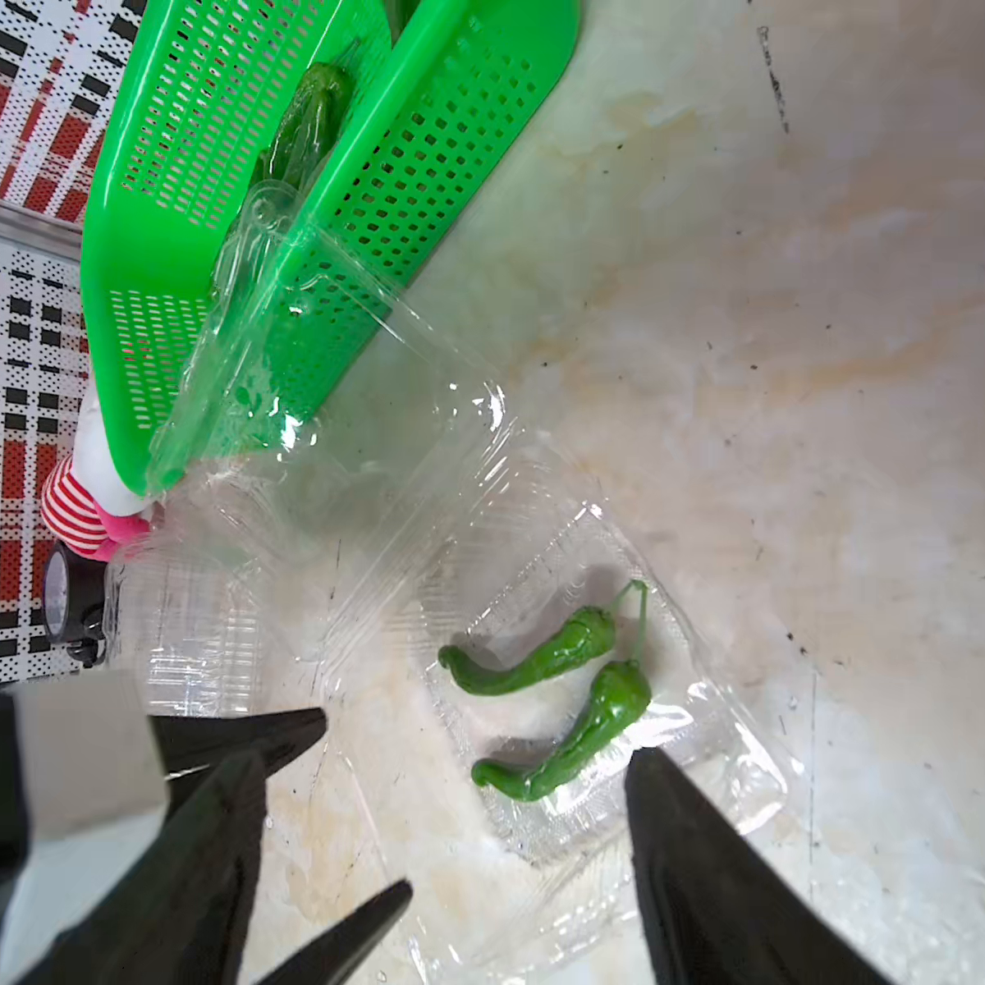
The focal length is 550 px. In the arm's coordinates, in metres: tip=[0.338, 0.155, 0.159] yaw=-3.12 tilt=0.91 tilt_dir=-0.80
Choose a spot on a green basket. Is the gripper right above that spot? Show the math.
Green basket: at (446, 100)
Spot straight below the gripper: (706, 682)
Error right in the picture ≈ -0.065 m
Error up in the picture ≈ 0.217 m
Picture right, in the arm's axes = (cos(yaw), sin(yaw)) = (cos(-3.12), sin(-3.12)) = (-1.000, -0.022)
Picture up, in the arm's axes = (-sin(yaw), cos(yaw)) = (0.022, -1.000)
Move = error right * picture right + error up * picture up = -0.065 * (-1.000, -0.022) + 0.217 * (0.022, -1.000) = (0.070, -0.216) m
New position = tip + move = (0.338, 0.155) + (0.070, -0.216) = (0.408, -0.061) m
Distance to move = sqrt(0.070^2 + (-0.216)^2) = 0.227 m
Lined up (within 0.02 m)? 0.227 >= 0.02, so no
